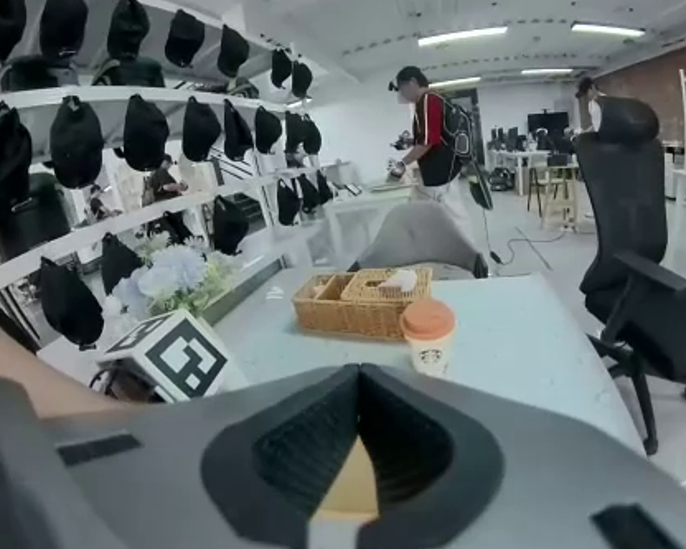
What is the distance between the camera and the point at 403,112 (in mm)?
4182

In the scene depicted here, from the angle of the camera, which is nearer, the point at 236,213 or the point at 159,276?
the point at 159,276

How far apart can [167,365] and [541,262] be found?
2414 mm

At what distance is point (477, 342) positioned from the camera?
1.394 ft

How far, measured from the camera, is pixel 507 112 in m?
4.20

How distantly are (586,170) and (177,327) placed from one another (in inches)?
43.39

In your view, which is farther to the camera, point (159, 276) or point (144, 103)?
point (144, 103)

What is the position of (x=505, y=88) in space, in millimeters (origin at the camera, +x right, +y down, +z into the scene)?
(3563, -4046, 3917)

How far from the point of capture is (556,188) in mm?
2603

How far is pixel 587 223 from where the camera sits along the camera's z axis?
206.2cm

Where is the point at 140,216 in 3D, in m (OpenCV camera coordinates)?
(-0.683, -0.175, 0.704)

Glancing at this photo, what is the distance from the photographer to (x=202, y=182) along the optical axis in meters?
3.67

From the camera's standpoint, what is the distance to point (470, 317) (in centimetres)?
49.0

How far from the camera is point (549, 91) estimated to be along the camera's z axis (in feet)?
11.83

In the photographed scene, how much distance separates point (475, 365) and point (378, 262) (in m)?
0.69

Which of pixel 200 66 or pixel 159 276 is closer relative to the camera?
pixel 159 276

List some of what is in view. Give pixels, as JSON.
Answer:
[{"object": "tub", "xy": [352, 487]}]

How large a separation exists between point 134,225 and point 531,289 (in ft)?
3.79
